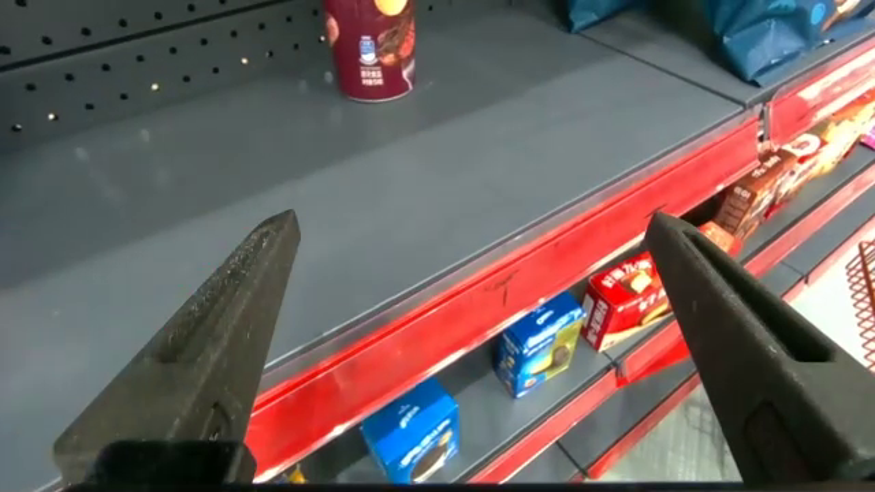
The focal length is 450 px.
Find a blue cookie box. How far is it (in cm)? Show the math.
Pixel: (405, 429)
Endpoints: (375, 459), (457, 406)
Apparent size = √((457 - 375)² + (459 - 406)²) = 98 px
True size ≈ 9.5 cm
Depth = focal length · true size / apparent size = 450 · 9.5 / 98 = 43.6 cm
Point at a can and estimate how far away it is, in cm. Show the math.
Pixel: (369, 25)
Endpoints: (332, 51), (413, 51)
Apparent size = 413 - 332 = 81 px
True size ≈ 5.7 cm
Depth = focal length · true size / apparent size = 450 · 5.7 / 81 = 31.7 cm
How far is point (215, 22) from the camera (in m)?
0.331
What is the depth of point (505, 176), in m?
0.281
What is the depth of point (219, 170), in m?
0.291
